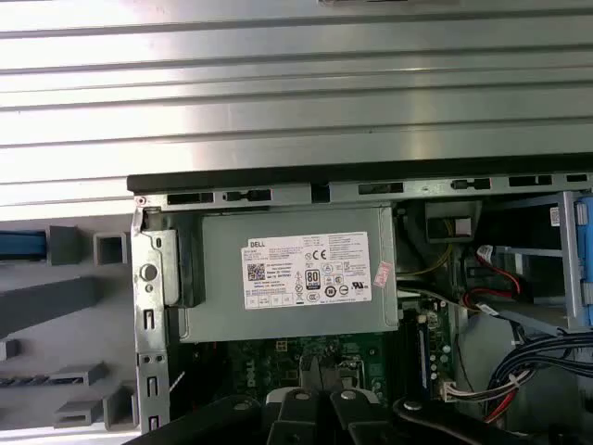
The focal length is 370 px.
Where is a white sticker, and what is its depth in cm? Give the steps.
Pixel: (309, 269)
Endpoints: (243, 274), (369, 266)
Size in the image = sqrt((369 - 243)^2 + (274 - 266)^2) = 126 px
Real size: about 7.7 cm
Depth = focal length * real size / size in the image = 370 * 7.7 / 126 = 22.6 cm
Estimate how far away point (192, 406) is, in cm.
24.6
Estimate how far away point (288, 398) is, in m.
0.107
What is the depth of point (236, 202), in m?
0.213
